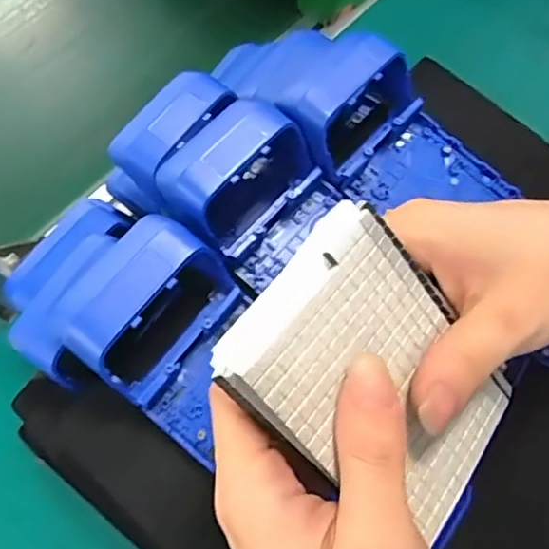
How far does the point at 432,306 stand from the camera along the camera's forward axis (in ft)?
0.780

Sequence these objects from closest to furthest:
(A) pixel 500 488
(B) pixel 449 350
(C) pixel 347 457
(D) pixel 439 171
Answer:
(C) pixel 347 457, (B) pixel 449 350, (D) pixel 439 171, (A) pixel 500 488

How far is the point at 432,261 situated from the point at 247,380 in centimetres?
9.3

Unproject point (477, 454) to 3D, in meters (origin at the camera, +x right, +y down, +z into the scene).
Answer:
(0.083, 0.073, 0.247)

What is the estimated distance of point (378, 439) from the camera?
20.0cm

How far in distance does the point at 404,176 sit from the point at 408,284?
155 mm

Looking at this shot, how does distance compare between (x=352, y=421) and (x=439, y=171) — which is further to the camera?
(x=439, y=171)

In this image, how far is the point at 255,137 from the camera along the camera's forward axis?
1.049 feet

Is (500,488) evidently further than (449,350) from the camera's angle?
Yes

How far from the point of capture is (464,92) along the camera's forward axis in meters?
0.408

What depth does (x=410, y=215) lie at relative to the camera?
244mm

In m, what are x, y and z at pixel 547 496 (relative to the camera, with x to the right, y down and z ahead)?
(0.196, 0.157, 0.436)

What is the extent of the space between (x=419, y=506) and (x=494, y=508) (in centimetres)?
25.4

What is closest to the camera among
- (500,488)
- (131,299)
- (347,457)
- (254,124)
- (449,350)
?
(347,457)

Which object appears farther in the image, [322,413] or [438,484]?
[438,484]

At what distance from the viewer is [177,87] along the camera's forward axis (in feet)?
1.147

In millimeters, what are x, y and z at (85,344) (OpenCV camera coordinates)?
(-89, 32, 277)

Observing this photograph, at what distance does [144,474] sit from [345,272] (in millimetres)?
169

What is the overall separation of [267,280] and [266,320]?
0.128m

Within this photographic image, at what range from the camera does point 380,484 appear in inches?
7.72

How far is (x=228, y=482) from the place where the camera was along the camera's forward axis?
20.8 cm

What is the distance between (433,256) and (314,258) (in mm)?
54

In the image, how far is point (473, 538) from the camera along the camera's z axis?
1.465 feet
